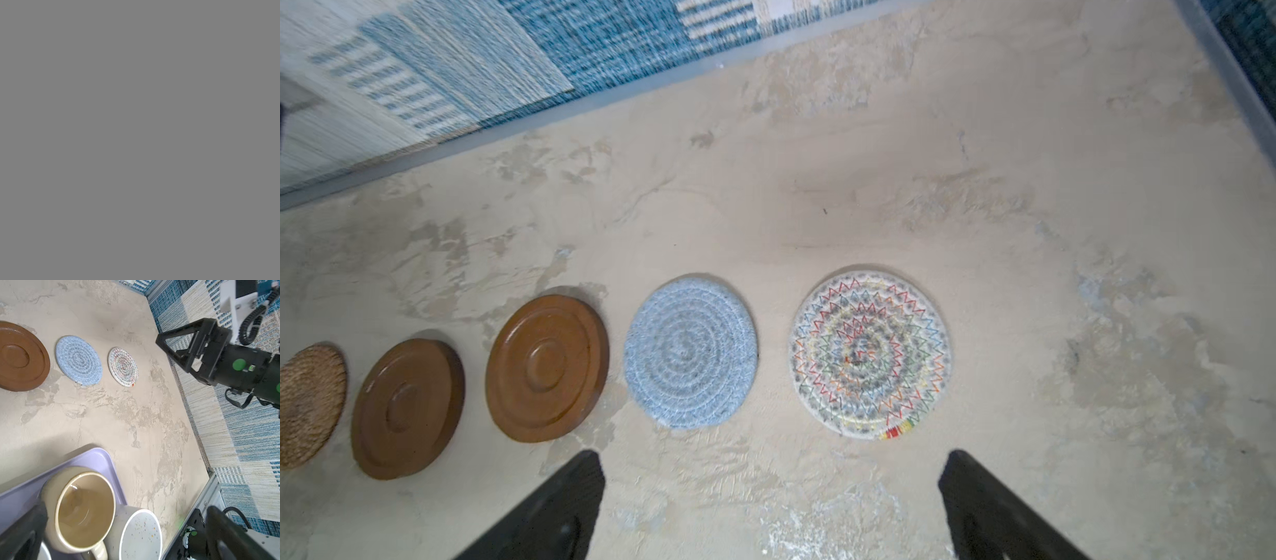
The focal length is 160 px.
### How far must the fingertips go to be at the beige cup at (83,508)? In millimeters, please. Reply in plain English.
Straight-line range from the fingertips to the beige cup at (83,508): 202 mm.

